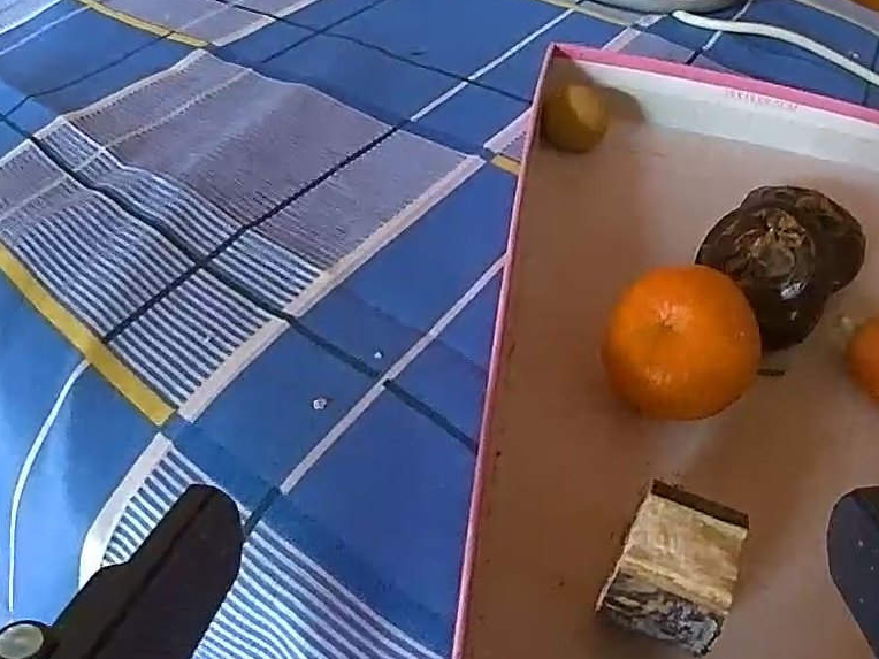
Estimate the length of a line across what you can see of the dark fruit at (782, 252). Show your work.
Physical size ~ 4.1 cm
Endpoints: (739, 204), (827, 303)
Apparent size = sqrt((827 - 739)**2 + (303 - 204)**2) = 132 px
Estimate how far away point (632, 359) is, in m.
0.176
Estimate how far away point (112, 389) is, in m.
0.178
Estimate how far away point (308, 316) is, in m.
0.203
